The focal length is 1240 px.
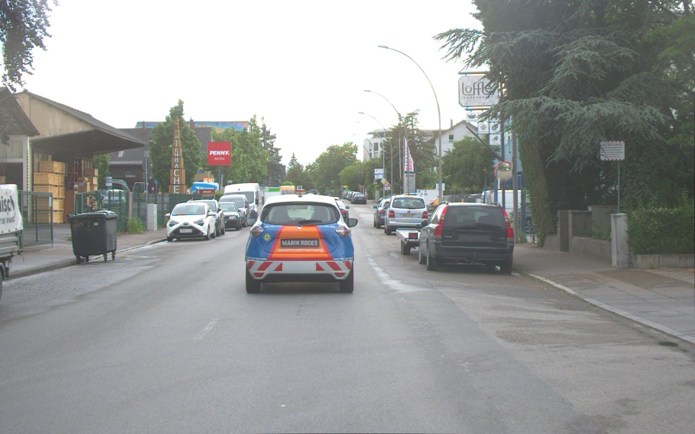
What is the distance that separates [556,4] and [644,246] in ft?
33.9

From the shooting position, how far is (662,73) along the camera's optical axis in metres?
28.9

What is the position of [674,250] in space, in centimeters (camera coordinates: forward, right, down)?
(2453, 652, 75)

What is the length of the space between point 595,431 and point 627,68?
61.4 feet

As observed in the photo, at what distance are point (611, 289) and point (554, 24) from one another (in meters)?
13.4

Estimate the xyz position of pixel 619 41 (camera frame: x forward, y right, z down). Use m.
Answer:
(27.54, 6.10, -3.79)

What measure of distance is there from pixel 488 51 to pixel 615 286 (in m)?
9.00

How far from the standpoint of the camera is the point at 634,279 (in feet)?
74.3

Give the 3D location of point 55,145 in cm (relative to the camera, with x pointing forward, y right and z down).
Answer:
(7243, -1689, -390)

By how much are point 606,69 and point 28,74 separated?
11723 millimetres

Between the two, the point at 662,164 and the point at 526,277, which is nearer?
the point at 526,277

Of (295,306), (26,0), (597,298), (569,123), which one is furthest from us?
(569,123)

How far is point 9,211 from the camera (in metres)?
18.2

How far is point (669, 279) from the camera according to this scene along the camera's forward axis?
22056 millimetres

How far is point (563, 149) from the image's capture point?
32.6m

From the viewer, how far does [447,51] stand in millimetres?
28533

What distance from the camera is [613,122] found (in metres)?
26.8

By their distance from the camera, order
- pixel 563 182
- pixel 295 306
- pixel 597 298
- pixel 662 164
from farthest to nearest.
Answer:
1. pixel 563 182
2. pixel 662 164
3. pixel 597 298
4. pixel 295 306

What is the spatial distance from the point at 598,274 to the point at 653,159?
3.91m

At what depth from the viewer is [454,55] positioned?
28.9 metres

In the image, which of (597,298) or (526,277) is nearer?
(597,298)

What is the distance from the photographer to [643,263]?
80.7 feet
